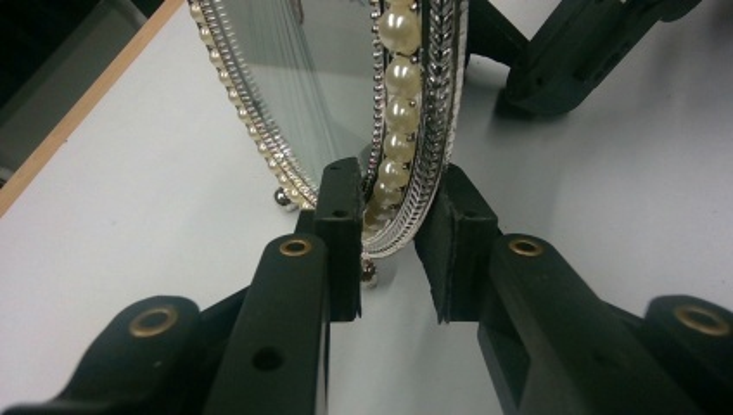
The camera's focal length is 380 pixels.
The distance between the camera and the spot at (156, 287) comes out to 0.18 metres.
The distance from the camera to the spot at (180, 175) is 0.22 metres.
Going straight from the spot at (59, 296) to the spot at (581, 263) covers 0.25 metres.
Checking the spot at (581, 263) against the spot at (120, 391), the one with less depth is the spot at (120, 391).
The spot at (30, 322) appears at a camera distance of 0.20 metres.
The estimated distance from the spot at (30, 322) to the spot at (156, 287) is 0.09 metres.
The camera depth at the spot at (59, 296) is 0.20 metres.
